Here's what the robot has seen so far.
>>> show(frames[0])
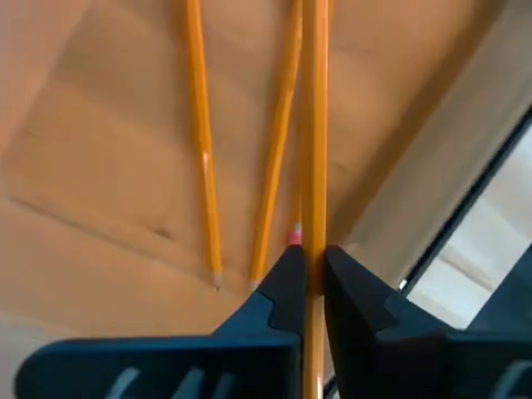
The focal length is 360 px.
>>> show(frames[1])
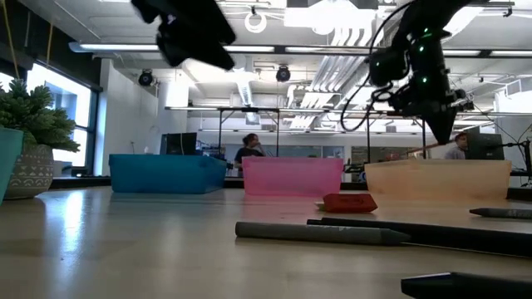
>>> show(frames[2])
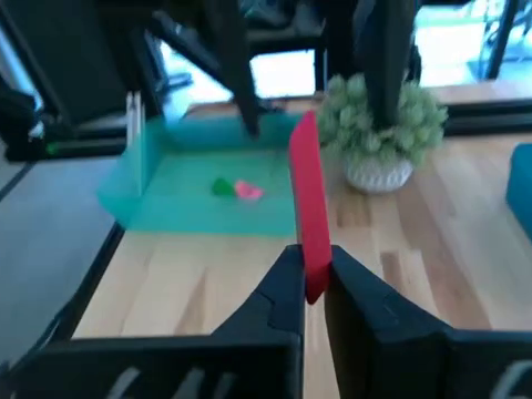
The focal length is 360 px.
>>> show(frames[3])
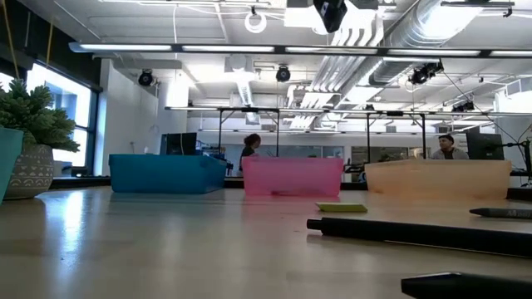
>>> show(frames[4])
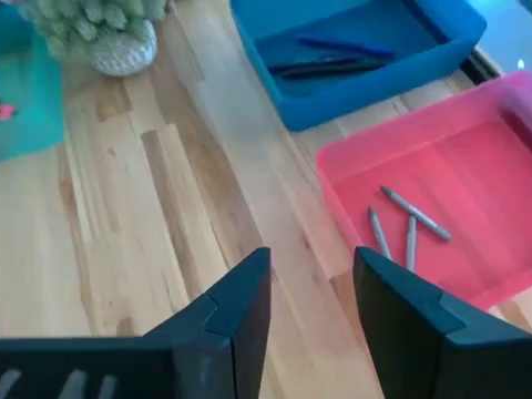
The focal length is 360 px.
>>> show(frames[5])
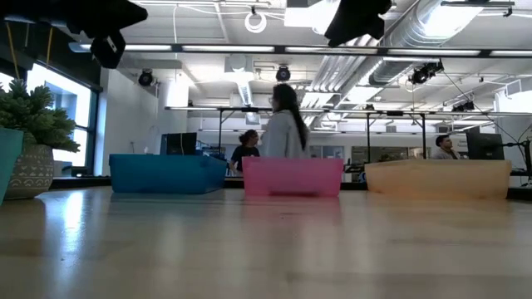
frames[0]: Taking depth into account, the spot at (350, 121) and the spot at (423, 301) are 16.3 cm apart.
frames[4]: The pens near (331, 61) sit 45.8 cm from the camera.
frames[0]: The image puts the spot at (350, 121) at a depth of 21.4 cm.
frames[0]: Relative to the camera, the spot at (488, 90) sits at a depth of 18.6 cm.
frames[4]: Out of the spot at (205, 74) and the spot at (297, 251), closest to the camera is the spot at (297, 251).
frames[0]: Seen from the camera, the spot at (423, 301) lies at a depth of 27.9 cm.
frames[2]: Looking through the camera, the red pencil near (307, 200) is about 9.6 cm away.
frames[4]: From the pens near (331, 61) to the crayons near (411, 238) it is 24.9 cm.
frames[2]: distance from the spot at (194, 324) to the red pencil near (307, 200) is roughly 29.6 cm
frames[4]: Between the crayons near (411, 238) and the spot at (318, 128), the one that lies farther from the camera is the spot at (318, 128).
